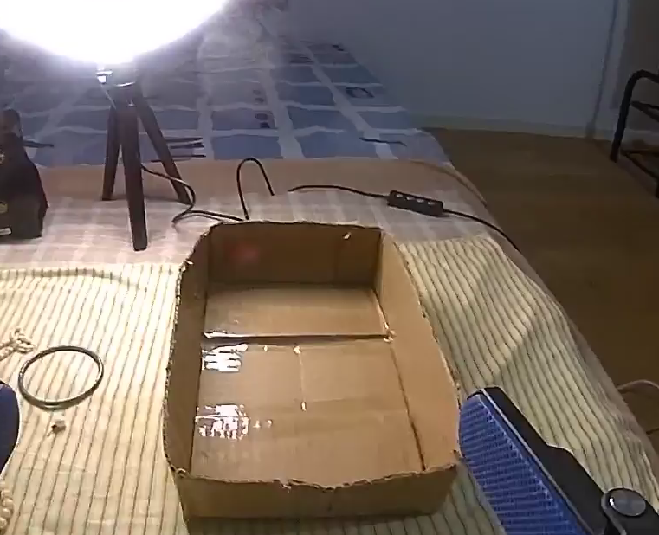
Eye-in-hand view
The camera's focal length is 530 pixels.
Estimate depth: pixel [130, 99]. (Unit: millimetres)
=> I'd estimate 522 millimetres.
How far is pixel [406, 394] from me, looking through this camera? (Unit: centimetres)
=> The depth is 40 centimetres.
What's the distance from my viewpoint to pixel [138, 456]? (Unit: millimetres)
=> Close to 332 millimetres.
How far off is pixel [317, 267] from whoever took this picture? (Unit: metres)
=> The camera is 0.50 metres from pixel [317, 267].
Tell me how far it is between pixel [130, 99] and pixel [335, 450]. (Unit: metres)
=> Best guess: 0.41 metres.
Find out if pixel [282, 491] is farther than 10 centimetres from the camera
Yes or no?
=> yes
